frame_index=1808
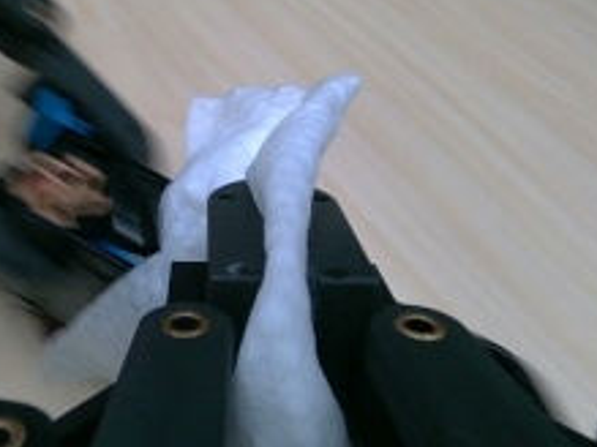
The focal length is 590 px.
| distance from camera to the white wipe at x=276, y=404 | 2.7in |
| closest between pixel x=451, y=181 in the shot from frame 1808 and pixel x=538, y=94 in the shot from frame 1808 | Pixel x=451, y=181 in the shot from frame 1808 |
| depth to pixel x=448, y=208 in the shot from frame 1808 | 9.1in |
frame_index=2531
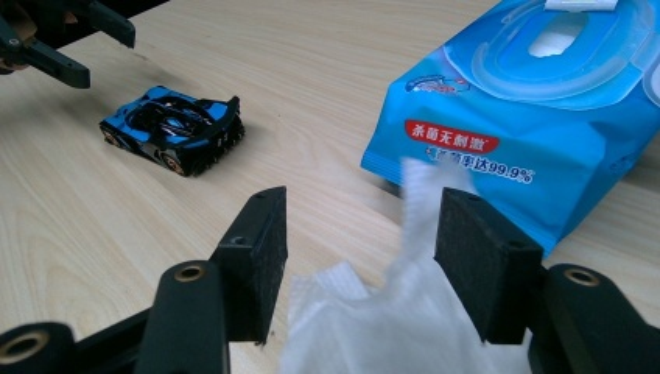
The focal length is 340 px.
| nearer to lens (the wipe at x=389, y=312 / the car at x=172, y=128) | The wipe |
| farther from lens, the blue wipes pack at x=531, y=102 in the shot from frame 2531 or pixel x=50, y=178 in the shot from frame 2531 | Pixel x=50, y=178 in the shot from frame 2531 |
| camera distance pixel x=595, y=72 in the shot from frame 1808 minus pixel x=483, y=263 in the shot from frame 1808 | 3.7in |
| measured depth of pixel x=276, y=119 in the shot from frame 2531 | 11.5in |
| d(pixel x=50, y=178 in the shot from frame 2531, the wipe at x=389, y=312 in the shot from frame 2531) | 11.9in |
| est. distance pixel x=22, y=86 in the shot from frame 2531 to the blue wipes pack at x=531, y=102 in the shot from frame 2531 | 22.5in |
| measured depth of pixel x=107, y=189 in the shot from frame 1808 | 5.0in |
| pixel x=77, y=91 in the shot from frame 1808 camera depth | 5.1in |
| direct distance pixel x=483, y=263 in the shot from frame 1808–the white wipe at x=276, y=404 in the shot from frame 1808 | 6.5in |
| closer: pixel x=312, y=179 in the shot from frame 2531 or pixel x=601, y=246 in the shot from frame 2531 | Pixel x=601, y=246 in the shot from frame 2531 |
